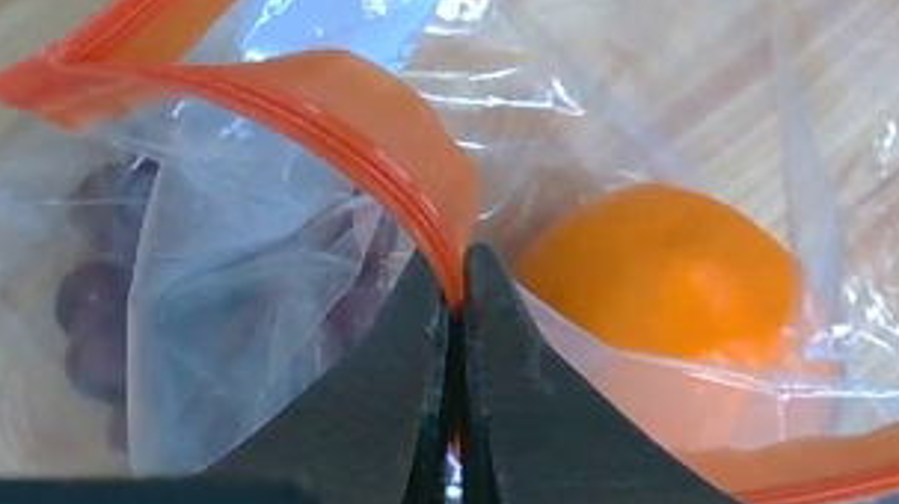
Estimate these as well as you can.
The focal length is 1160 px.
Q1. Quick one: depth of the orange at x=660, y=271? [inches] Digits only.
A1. 11

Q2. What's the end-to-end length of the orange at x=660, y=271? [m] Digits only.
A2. 0.07

